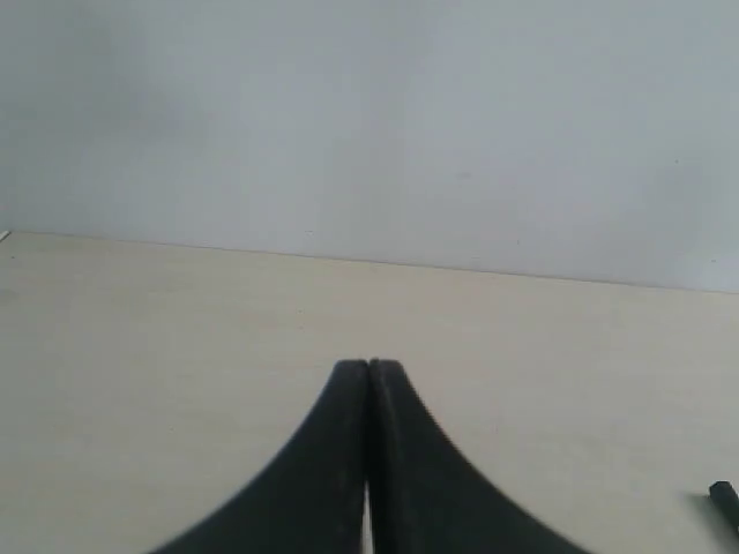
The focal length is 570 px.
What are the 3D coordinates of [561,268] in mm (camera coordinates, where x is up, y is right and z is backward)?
(-20, 232, -681)

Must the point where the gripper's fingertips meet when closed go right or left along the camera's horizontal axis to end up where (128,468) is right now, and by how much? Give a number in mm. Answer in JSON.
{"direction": "left", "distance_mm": 165}

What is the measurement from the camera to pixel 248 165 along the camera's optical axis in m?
0.617

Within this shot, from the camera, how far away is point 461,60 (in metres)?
0.549

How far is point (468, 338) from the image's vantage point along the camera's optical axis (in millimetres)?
563

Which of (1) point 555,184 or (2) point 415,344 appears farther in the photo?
(1) point 555,184

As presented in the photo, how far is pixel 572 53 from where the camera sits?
543mm

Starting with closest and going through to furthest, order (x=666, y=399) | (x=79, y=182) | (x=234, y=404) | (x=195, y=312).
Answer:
(x=234, y=404) → (x=666, y=399) → (x=195, y=312) → (x=79, y=182)

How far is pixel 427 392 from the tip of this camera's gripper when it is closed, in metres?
0.382

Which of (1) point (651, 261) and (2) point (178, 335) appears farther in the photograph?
(1) point (651, 261)

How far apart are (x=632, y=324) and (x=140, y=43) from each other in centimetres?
57.5

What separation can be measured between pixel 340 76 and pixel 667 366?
1.391 feet

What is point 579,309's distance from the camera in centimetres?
62.9

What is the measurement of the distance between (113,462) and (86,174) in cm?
35.3

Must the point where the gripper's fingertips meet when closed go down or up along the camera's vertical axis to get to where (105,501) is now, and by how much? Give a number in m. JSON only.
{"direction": "down", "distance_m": 0.129}

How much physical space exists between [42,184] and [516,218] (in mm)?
532

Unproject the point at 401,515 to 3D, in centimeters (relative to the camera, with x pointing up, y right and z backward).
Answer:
(-3.0, 0.4, -6.6)

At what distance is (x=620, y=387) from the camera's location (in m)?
0.517

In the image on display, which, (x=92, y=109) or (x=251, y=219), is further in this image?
(x=251, y=219)

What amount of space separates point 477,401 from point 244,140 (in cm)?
35.2

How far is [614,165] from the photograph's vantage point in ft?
1.999

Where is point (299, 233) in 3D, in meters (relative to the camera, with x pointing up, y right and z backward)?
(0.021, -0.079, -0.663)

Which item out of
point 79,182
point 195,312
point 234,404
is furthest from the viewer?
point 79,182

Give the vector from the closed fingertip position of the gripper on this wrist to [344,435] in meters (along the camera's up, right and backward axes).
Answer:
(0.004, -0.005, 0.034)

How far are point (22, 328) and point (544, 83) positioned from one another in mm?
540

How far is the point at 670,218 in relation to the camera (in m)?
0.643

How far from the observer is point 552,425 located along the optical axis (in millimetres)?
466
